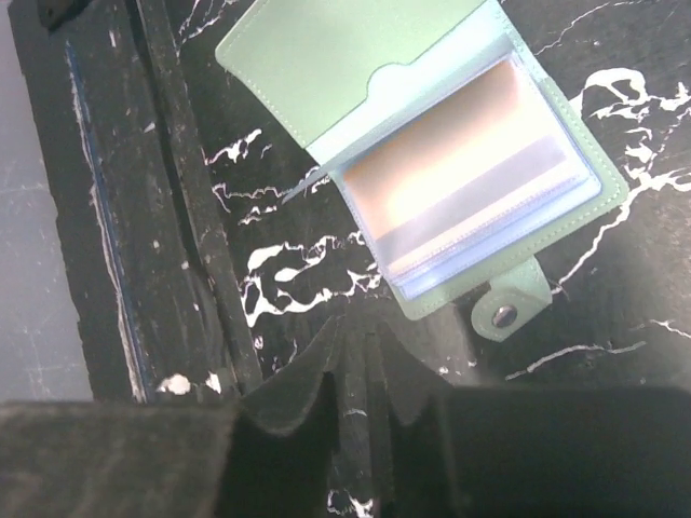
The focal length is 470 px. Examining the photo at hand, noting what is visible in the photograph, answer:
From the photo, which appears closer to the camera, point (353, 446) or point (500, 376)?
point (500, 376)

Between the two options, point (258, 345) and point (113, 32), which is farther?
point (113, 32)

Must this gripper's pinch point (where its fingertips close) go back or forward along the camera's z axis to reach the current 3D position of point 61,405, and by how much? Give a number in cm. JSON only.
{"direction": "back", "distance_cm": 11.4}

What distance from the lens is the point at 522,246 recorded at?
19.1 cm

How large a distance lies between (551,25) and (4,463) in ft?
0.71

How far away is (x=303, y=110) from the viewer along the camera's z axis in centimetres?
24.2

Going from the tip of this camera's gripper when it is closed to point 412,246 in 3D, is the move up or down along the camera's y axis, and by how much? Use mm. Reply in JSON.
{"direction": "up", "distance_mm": 26}

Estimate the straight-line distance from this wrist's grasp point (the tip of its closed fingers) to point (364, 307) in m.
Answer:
0.08

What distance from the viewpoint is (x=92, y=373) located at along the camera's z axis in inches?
13.24

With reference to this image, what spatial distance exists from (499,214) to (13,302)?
1.290 feet

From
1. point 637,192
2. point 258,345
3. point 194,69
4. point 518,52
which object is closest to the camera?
point 637,192

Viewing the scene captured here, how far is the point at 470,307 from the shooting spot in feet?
0.66

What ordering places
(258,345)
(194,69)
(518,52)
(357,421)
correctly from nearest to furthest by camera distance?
(518,52), (357,421), (258,345), (194,69)

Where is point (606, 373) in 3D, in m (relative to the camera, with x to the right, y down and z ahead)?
(0.101, 0.044, 0.176)

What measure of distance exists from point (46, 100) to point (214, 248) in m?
0.21

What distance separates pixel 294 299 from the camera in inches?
9.83

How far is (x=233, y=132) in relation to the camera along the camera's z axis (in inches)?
10.68

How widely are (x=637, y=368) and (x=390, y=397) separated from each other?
13.9 centimetres

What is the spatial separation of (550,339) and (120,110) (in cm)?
30.5

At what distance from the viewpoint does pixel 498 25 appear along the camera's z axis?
196 millimetres

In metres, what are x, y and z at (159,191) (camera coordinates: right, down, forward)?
(-0.120, -0.043, 0.306)

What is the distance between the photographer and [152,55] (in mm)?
308

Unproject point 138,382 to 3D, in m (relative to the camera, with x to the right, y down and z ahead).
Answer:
(-0.136, 0.082, 0.311)

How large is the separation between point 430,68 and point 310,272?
0.374 ft

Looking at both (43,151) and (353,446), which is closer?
(353,446)

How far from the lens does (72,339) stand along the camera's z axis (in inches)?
13.71

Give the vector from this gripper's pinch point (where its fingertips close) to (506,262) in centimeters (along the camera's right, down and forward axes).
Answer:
(6.5, -1.9, 4.5)
